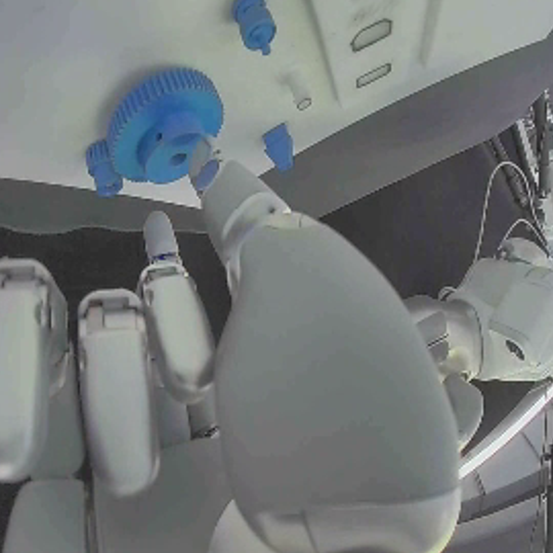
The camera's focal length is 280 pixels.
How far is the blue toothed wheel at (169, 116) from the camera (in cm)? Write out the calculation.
Actual size ≈ 5.7 cm
Edge pixels: (123, 177), (201, 74)
Apparent size = √((201 - 123)² + (177 - 74)²) = 129 px
Depth = focal length × actual size / apparent size = 280 × 5.7 / 129 = 12.4 cm
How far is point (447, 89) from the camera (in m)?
0.194
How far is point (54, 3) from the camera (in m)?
0.060
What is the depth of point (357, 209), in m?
0.632
